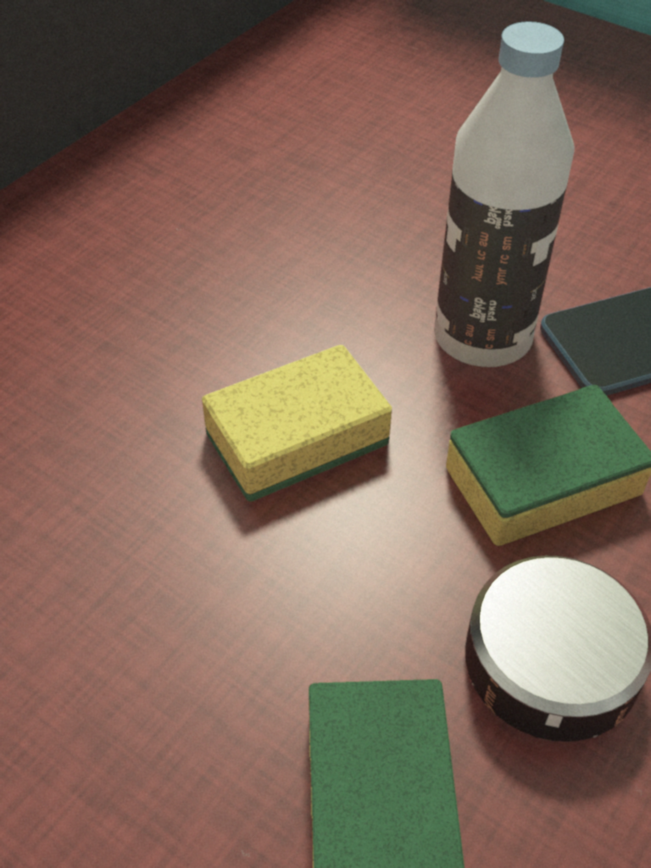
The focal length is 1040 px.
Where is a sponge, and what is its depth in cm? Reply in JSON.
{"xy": [548, 464], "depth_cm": 55.1}
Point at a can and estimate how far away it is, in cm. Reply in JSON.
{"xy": [558, 648], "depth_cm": 47.5}
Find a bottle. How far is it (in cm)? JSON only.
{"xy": [504, 204], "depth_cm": 55.0}
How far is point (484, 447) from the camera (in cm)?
55.9
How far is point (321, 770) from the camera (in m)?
0.443
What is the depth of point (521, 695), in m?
0.463
